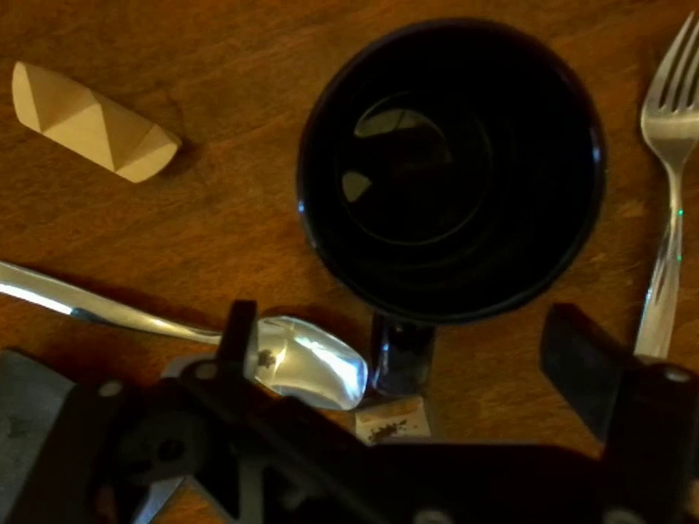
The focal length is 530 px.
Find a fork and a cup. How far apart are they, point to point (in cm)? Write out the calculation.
Fork: at (673, 118), depth: about 21.8 cm
Cup: at (449, 180), depth: about 22.9 cm
Gap in the image plane: about 9.1 cm
Depth gap = 22.9 - 21.8 = 1.1 cm
Total distance = sqrt(gap in the image plane^2 + depth gap^2) = sqrt(9.1^2 + 1.1^2) = 9.2 cm
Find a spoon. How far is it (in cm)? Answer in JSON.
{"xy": [303, 364], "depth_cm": 23.8}
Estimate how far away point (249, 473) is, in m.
0.096
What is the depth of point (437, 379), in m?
0.254
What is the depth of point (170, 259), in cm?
25.3
